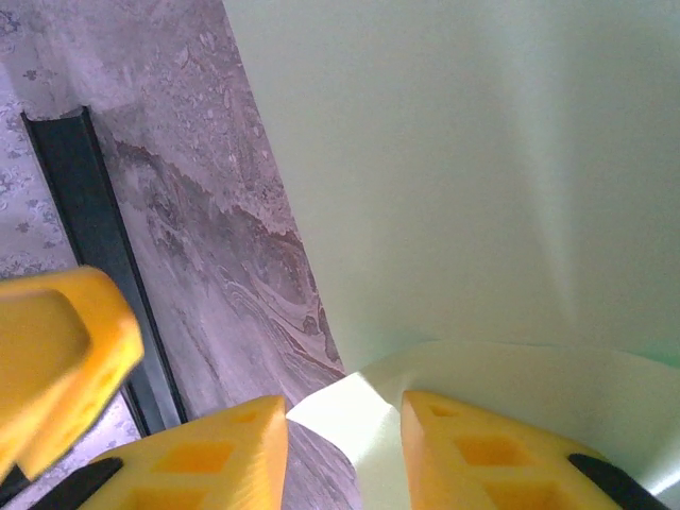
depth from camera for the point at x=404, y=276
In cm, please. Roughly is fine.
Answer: 9 centimeters
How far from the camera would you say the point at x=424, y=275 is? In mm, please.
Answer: 81 millimeters
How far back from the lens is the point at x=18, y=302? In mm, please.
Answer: 79 millimeters
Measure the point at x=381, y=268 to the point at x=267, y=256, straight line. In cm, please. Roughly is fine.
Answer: 6 centimeters
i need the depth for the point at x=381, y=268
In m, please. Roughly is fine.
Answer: 0.09 meters
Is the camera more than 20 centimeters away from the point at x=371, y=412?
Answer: Nope
